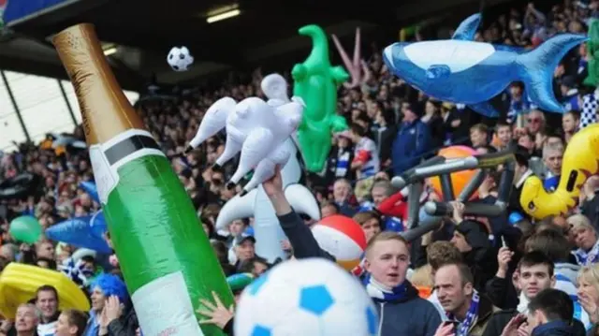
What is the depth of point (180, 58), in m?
10.586
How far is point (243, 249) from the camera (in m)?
8.117
